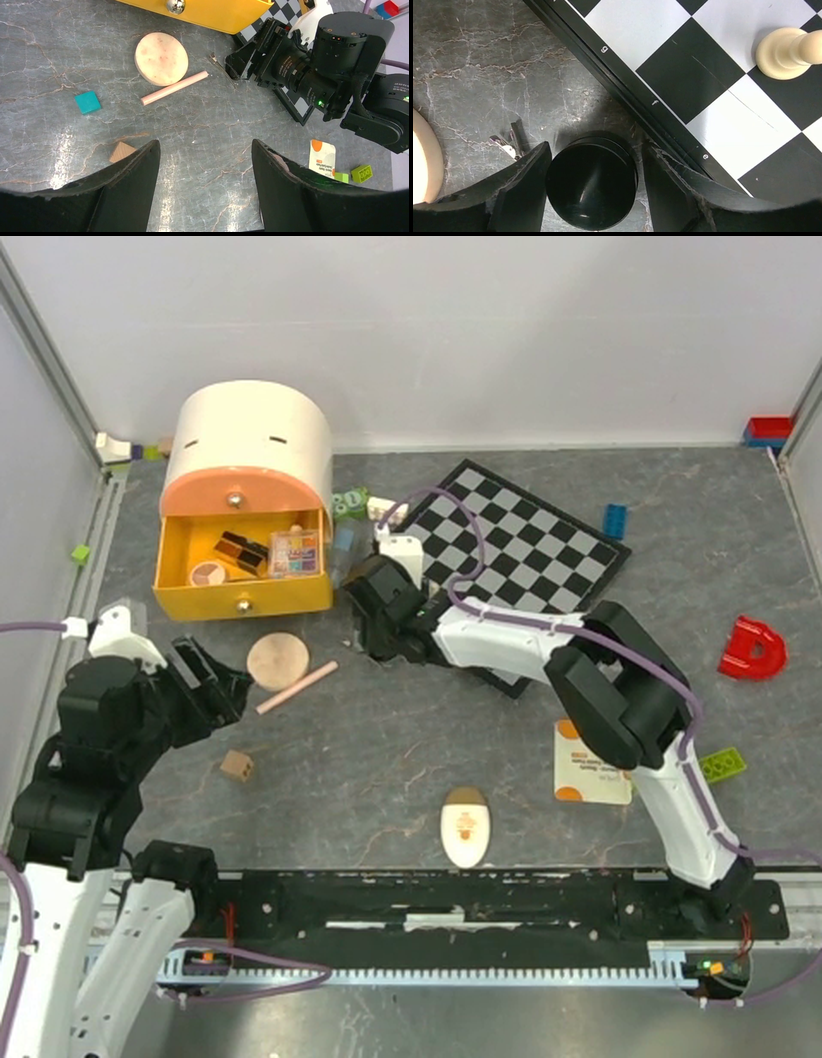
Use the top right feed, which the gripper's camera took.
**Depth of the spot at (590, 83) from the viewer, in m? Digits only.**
0.154

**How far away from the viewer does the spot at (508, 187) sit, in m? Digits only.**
0.081

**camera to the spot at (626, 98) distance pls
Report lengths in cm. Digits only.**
13.3

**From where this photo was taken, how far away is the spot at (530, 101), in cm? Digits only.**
16.0

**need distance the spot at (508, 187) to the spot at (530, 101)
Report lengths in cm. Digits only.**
8.7

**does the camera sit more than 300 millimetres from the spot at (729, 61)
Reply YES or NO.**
NO

